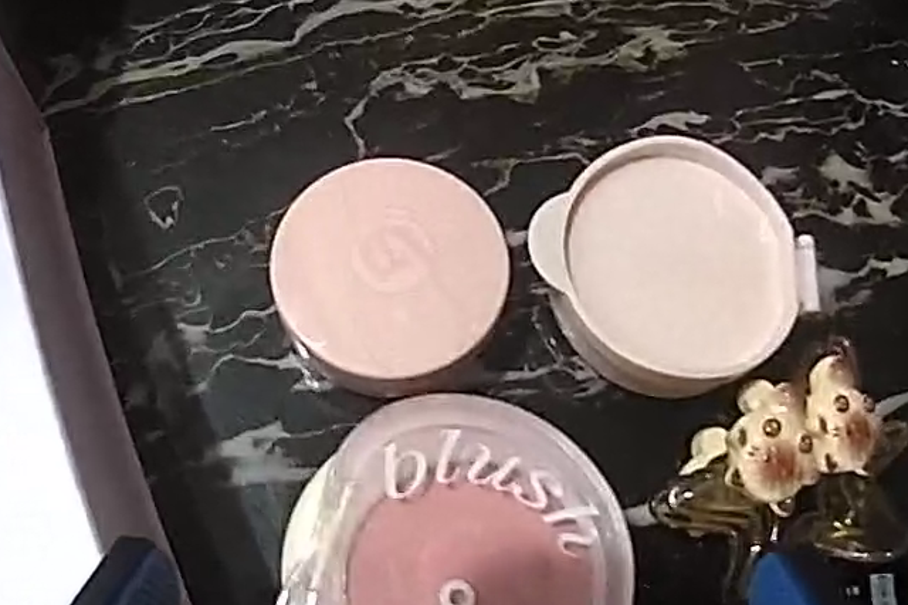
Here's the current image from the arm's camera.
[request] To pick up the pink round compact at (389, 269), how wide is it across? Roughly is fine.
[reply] approximately 5cm
